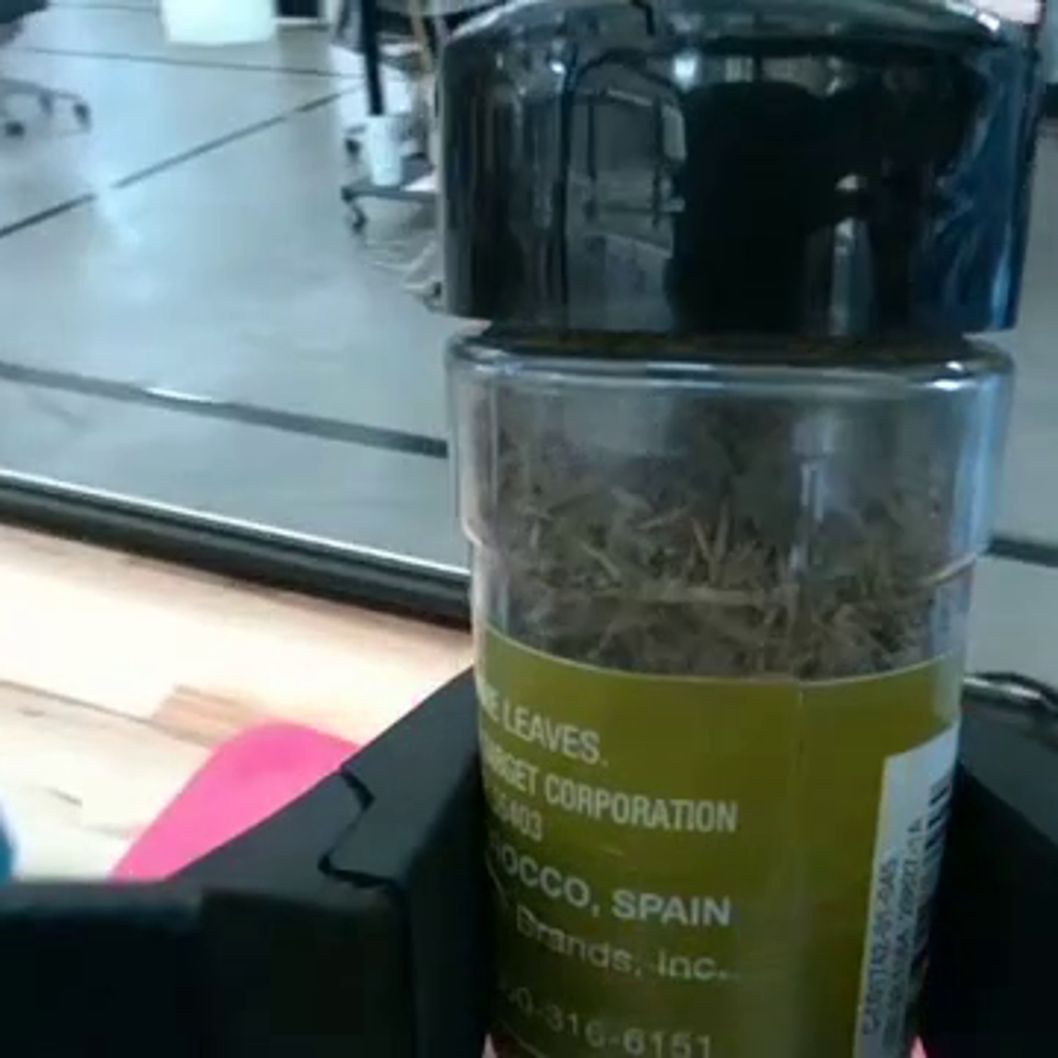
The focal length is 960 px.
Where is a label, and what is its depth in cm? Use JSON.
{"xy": [721, 806], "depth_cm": 6.4}
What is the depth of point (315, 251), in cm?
335.5
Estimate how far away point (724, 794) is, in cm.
6.4
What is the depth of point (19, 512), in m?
0.524
